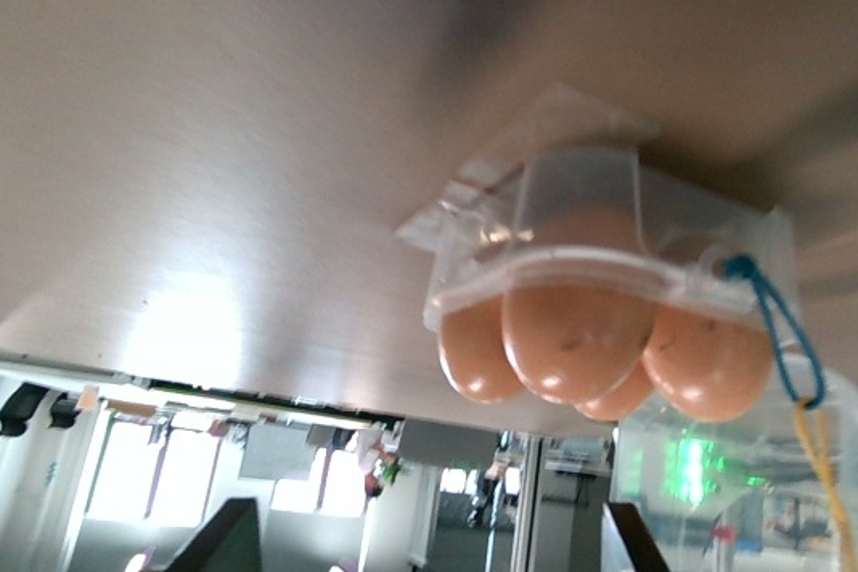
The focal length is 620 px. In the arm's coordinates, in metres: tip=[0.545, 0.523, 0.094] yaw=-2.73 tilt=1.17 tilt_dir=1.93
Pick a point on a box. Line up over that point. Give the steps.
Box: pixel (490, 216)
Where the gripper would land: (471, 270)
Error right in the image ≈ 0.004 m
Error up in the image ≈ -0.002 m
Image right, in the arm's axes = (cos(yaw), sin(yaw)) = (cos(-2.73), sin(-2.73)) = (-0.916, -0.400)
Image up, in the arm's axes = (-sin(yaw), cos(yaw)) = (0.400, -0.916)
Move = error right × image right + error up × image up = 0.004 × (-0.916, -0.400) + (-0.002) × (0.400, -0.916) = (-0.004, 0.000) m
Target = tip + move = (0.545, 0.523) + (-0.004, 0.000) = (0.541, 0.523) m
Length of the move = √((-0.004)² + 0.000²) = 0.004 m
Lined up before moving (within 0.02 m)? 0.004 < 0.02, so yes
